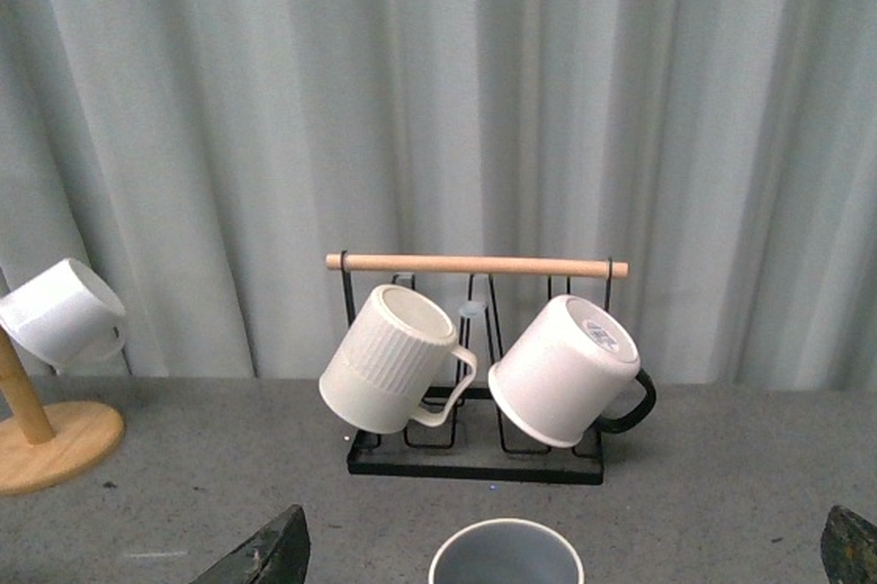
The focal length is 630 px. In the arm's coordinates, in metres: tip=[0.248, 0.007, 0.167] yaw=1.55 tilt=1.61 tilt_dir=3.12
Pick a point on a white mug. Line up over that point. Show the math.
White mug: at (506, 581)
Going straight down, the gripper lands: below the picture
Gap right in the picture ≈ -0.011 m
Gap up in the picture ≈ 0.210 m
Picture right, in the arm's axes = (cos(yaw), sin(yaw)) = (cos(1.55), sin(1.55)) = (0.021, 1.000)
Picture up, in the arm's axes = (-sin(yaw), cos(yaw)) = (-1.000, 0.021)
Move = gap right × picture right + gap up × picture up = -0.011 × (0.021, 1.000) + 0.210 × (-1.000, 0.021) = (-0.210, -0.007) m
Goal = tip + move = (0.248, 0.007) + (-0.210, -0.007) = (0.038, 0.000) m
Distance to move = √((-0.210)² + (-0.007)²) = 0.210 m
Already lined up (within 0.02 m)? 0.210 ≥ 0.02, so no
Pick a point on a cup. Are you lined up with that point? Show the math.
Cup: at (575, 357)
Going straight down, the gripper lands: below the picture
Gap right in the picture ≈ 0.040 m
Gap up in the picture ≈ 0.328 m
Picture right, in the arm's axes = (cos(yaw), sin(yaw)) = (cos(1.55), sin(1.55)) = (0.021, 1.000)
Picture up, in the arm's axes = (-sin(yaw), cos(yaw)) = (-1.000, 0.021)
Move = gap right × picture right + gap up × picture up = 0.040 × (0.021, 1.000) + 0.328 × (-1.000, 0.021) = (-0.327, 0.047) m
Goal = tip + move = (0.248, 0.007) + (-0.327, 0.047) = (-0.079, 0.054) m
Distance to move = √((-0.327)² + 0.047²) = 0.330 m
Lined up (within 0.02 m)? 0.330 ≥ 0.02, so no
